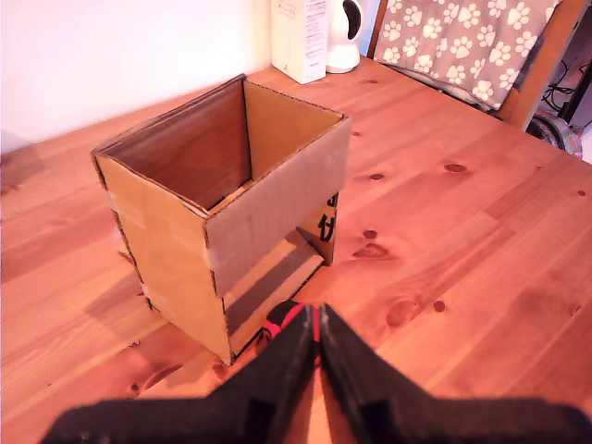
<question>Could you tell me whether the brown cardboard dice tower would fit into a gap 9 cm wide?</question>
<answer>no</answer>
<question>What distance separates the brown cardboard dice tower from the camera?</question>
<answer>I'd say 40.2 cm.</answer>
